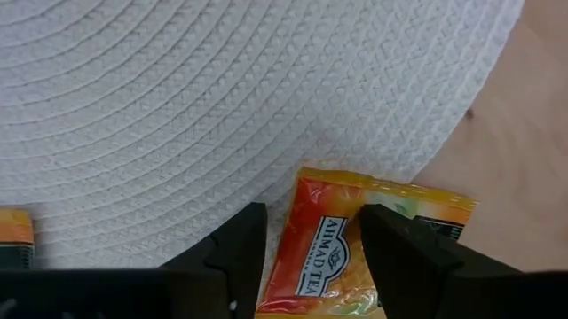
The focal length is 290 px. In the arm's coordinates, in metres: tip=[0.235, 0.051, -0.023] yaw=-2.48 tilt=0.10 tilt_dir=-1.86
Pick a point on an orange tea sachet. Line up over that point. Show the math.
Orange tea sachet: pixel (321, 252)
Where the gripper would land: (313, 208)
Offset right in the picture ≈ 0.001 m
Offset up in the picture ≈ -0.011 m
Picture right, in the arm's axes = (cos(yaw), sin(yaw)) = (cos(-2.48), sin(-2.48)) = (-0.789, -0.614)
Picture up, in the arm's axes = (-sin(yaw), cos(yaw)) = (0.614, -0.789)
Move = offset right * picture right + offset up * picture up = 0.001 * (-0.789, -0.614) + (-0.011) * (0.614, -0.789) = (-0.008, 0.008) m
New position = tip + move = (0.235, 0.051) + (-0.008, 0.008) = (0.227, 0.059) m
Distance to move = sqrt((-0.008)^2 + 0.008^2) = 0.011 m
Lined up to begin with (within 0.02 m)? 0.011 < 0.02, so yes
